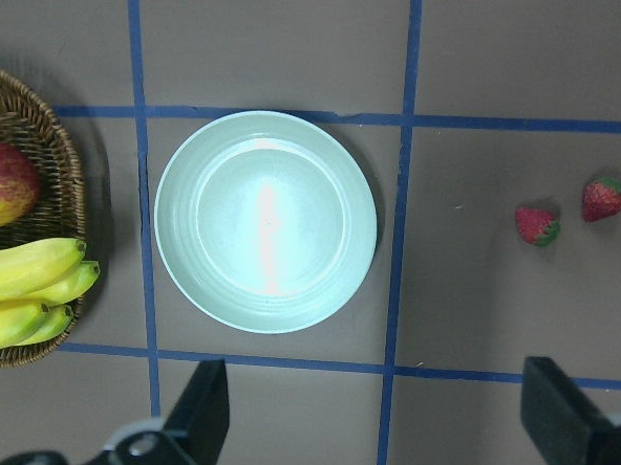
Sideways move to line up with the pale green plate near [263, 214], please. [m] left: 0.09 metres
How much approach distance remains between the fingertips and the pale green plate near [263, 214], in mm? 293 millimetres
